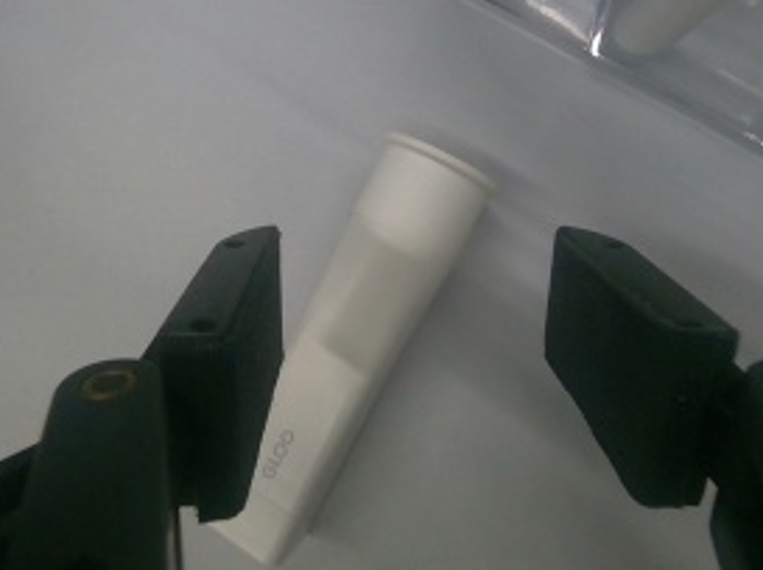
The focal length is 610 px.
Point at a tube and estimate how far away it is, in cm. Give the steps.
Location: (373, 305)
Endpoints: (303, 330), (387, 375)
Apparent size = √((387 − 303)² + (375 − 330)²) = 95 px
Actual size ≈ 1.9 cm
Depth = focal length × actual size / apparent size = 610 × 1.9 / 95 = 12.2 cm
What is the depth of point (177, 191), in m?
0.162
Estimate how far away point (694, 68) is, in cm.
13.4
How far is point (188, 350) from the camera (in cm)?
6.6
